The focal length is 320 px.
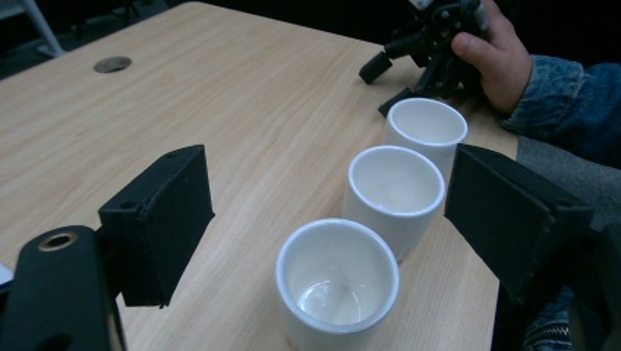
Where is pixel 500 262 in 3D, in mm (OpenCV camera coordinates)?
(49, 22, 82)

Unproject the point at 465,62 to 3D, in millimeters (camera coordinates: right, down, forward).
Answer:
(159, -117, 326)

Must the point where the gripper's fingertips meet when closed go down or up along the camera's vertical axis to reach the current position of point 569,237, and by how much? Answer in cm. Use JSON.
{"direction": "down", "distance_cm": 1.8}

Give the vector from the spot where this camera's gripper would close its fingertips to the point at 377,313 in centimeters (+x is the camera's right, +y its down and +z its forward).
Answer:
(2.7, 7.0, 4.2)

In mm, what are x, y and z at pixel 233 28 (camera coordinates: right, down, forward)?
(-128, -245, 526)

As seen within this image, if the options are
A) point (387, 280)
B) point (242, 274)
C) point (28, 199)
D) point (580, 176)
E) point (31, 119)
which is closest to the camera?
point (387, 280)

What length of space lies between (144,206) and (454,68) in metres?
0.336

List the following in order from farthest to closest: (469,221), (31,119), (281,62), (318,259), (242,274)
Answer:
(281,62) → (31,119) → (242,274) → (318,259) → (469,221)

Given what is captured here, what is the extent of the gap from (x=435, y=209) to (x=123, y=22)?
231.1 centimetres

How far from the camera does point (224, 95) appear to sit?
1.290 feet

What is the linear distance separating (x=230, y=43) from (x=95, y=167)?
283 millimetres

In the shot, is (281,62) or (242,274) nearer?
(242,274)

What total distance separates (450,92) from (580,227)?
292mm

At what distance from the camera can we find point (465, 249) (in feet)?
0.830

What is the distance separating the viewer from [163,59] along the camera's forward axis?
0.452 m

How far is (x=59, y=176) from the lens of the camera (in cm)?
29.7

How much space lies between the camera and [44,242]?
0.065 metres

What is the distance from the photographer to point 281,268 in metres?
0.164

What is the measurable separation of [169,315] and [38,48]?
197.8 centimetres

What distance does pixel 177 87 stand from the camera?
1.326 ft

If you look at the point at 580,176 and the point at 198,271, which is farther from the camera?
the point at 580,176

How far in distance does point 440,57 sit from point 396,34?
8.0cm

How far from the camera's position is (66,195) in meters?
0.282

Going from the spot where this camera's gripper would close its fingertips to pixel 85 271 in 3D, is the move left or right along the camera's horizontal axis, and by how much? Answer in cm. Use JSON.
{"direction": "left", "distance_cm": 4.5}

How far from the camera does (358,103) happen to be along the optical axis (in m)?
0.388

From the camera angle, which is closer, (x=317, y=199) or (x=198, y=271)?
(x=198, y=271)

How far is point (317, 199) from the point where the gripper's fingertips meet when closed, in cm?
17.8
